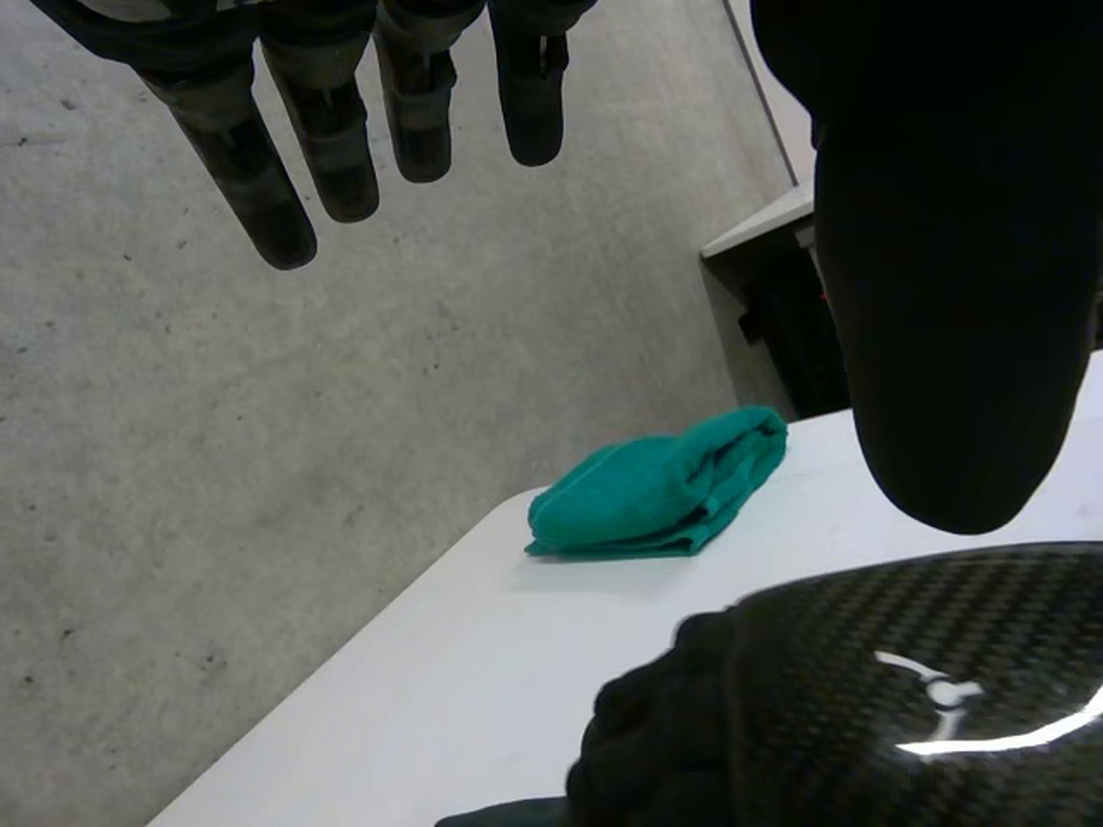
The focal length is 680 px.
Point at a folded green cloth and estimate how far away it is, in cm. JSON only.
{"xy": [664, 491], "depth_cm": 54.0}
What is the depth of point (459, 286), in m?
0.992
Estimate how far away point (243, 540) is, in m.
0.667
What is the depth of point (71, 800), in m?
0.519
